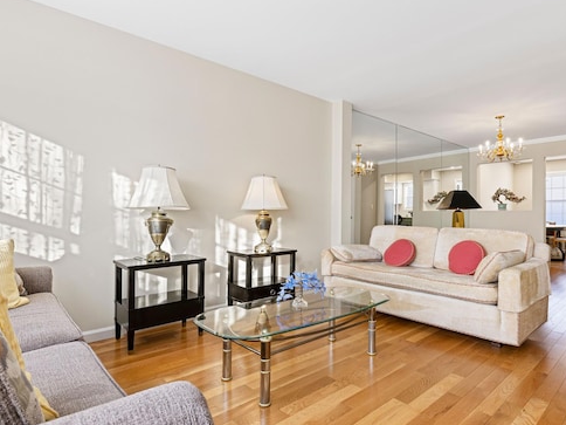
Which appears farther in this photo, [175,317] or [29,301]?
[175,317]

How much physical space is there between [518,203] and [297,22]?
22.7 ft

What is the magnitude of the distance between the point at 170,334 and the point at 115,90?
2.01 metres

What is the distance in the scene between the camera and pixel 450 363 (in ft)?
7.87

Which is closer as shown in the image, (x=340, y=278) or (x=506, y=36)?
(x=506, y=36)

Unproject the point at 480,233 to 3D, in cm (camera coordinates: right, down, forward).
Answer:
(183, 19, 329)

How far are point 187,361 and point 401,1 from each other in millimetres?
2832

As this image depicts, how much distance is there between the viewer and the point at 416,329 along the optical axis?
10.2 feet

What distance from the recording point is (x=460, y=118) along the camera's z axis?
5.21 metres

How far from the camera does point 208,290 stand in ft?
12.0

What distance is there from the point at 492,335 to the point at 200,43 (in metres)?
3.31

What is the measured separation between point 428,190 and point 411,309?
359 centimetres

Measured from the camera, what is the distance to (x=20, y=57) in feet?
8.95

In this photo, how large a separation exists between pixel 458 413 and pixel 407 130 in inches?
186

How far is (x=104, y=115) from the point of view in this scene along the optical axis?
304 cm

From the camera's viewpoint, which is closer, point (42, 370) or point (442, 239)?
point (42, 370)

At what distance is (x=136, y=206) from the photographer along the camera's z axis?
2961 mm

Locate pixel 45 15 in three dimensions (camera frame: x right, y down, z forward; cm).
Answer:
(-169, -141, 281)

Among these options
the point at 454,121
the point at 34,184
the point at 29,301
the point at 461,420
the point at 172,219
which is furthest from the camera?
the point at 454,121

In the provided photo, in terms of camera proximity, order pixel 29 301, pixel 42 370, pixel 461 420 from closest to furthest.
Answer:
pixel 42 370 < pixel 461 420 < pixel 29 301

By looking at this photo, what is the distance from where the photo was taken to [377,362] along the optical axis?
8.03ft

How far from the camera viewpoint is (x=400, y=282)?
3217 millimetres

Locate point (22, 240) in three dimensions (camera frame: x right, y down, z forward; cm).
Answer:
(-177, 19, 274)
